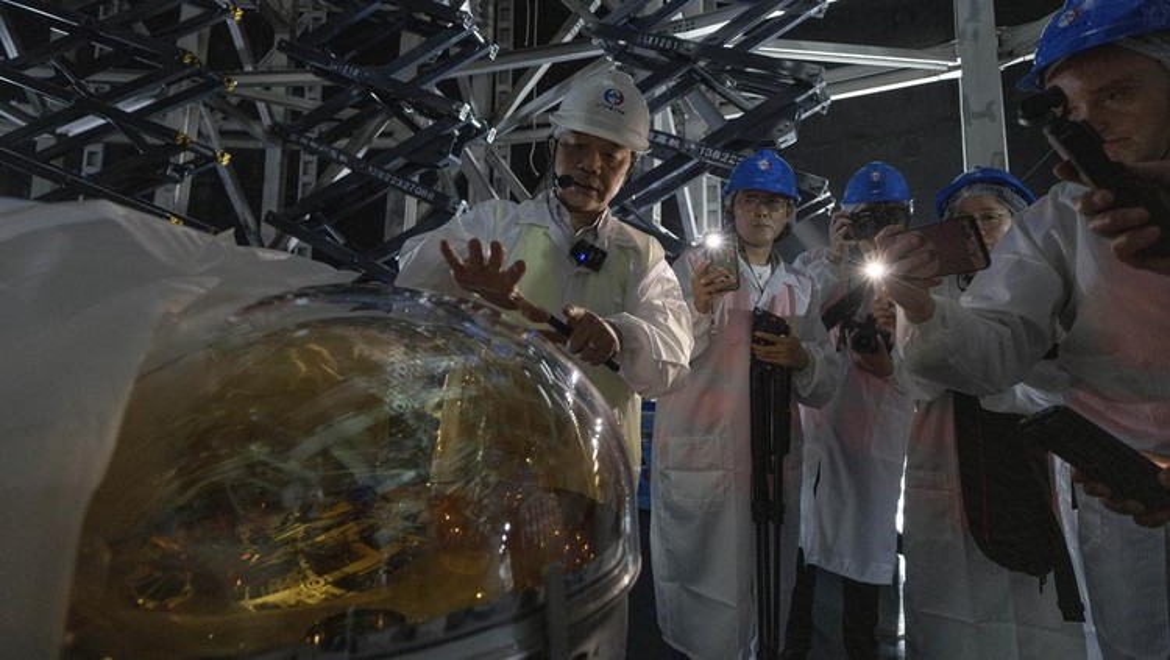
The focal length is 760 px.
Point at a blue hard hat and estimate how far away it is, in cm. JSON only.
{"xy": [986, 186], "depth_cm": 219.3}
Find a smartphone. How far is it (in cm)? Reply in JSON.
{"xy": [957, 245], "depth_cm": 124.4}
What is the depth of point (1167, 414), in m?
1.222
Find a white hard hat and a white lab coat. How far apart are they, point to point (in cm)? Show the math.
White hard hat: at (607, 110), depth: about 178.8 cm
White lab coat: at (570, 283), depth: about 181.6 cm
Difference in the image plane: about 41.4 cm
Depth difference = 181.6 - 178.8 = 2.8 cm
Total distance = sqrt(difference in the image plane^2 + depth difference^2) = sqrt(41.4^2 + 2.8^2) = 41.5 cm
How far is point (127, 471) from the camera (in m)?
0.623
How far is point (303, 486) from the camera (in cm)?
64.4
